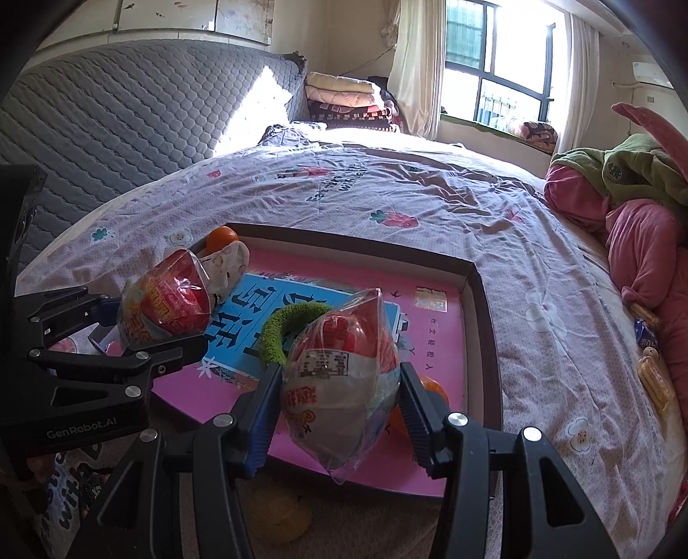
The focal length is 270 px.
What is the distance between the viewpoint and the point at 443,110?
2.149 m

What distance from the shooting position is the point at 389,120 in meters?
1.520

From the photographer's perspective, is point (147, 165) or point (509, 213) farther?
point (147, 165)

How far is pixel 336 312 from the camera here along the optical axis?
0.360ft

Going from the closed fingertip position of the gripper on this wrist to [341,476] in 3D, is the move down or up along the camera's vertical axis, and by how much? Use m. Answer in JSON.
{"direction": "down", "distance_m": 0.033}

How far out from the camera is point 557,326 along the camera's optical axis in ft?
0.737

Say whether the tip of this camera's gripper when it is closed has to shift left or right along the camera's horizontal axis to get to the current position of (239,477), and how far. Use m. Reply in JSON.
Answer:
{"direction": "left", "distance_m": 0.030}

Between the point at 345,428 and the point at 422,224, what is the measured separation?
0.365 meters

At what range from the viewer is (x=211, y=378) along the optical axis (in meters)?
0.168

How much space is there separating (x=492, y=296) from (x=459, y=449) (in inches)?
9.61

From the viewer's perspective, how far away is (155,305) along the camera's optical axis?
0.392ft

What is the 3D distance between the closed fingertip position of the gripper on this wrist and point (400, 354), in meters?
0.079

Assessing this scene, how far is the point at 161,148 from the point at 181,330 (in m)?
0.859

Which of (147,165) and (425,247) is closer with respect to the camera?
(425,247)

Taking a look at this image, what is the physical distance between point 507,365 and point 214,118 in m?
1.181

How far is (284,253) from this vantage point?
30.3 centimetres

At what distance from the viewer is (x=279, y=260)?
291 mm

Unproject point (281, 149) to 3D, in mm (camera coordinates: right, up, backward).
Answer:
(-195, 494, -744)

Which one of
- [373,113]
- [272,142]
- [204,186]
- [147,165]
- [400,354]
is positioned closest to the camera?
[400,354]

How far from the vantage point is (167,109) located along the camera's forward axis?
0.563 meters

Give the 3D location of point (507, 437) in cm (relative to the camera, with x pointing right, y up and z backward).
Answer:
(5.4, -4.4, -6.6)

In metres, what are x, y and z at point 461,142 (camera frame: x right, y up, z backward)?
(1.202, 1.588, -2.108)

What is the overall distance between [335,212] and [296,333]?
25.8 centimetres

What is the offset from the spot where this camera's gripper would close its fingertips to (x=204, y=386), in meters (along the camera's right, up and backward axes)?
(-0.098, -0.024, -0.033)

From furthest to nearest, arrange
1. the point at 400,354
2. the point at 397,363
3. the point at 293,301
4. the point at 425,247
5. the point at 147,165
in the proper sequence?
the point at 147,165, the point at 425,247, the point at 293,301, the point at 400,354, the point at 397,363

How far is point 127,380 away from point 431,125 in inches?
106.19

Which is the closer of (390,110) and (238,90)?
(238,90)
